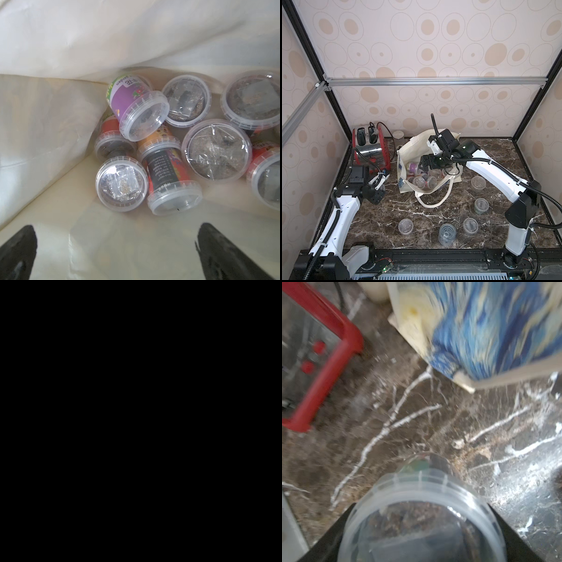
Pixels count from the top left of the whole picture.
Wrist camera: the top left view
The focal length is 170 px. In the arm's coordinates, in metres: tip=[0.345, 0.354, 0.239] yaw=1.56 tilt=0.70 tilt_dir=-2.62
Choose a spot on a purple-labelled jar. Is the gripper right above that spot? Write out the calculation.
Purple-labelled jar: at (134, 108)
Where the gripper would land: (156, 194)
Offset right in the picture ≈ -0.017 m
Offset up in the picture ≈ 0.092 m
Picture right, in the arm's axes = (cos(yaw), sin(yaw)) = (cos(1.56), sin(1.56)) = (0.011, 1.000)
Picture up, in the arm's axes = (-sin(yaw), cos(yaw)) = (-1.000, 0.011)
Move = offset right × picture right + offset up × picture up = -0.017 × (0.011, 1.000) + 0.092 × (-1.000, 0.011) = (-0.092, -0.016) m
Target = tip + move = (0.345, 0.354) + (-0.092, -0.016) = (0.253, 0.338) m
Distance to move = √((-0.092)² + (-0.016)²) = 0.093 m
Lined up (within 0.02 m)? 0.093 ≥ 0.02, so no
